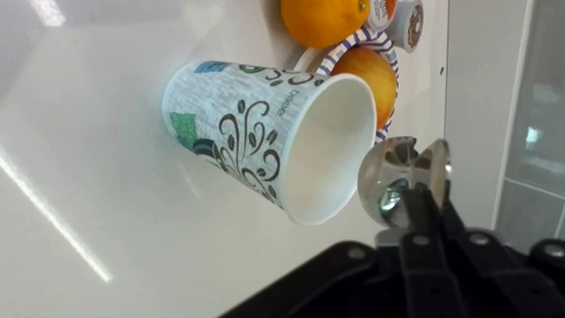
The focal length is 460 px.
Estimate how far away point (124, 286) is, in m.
0.30
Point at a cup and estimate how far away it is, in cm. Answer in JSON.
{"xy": [278, 124], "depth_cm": 22.3}
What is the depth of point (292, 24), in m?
0.33
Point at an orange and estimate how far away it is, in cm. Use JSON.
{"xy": [325, 9], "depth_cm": 31.5}
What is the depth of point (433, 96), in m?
0.64
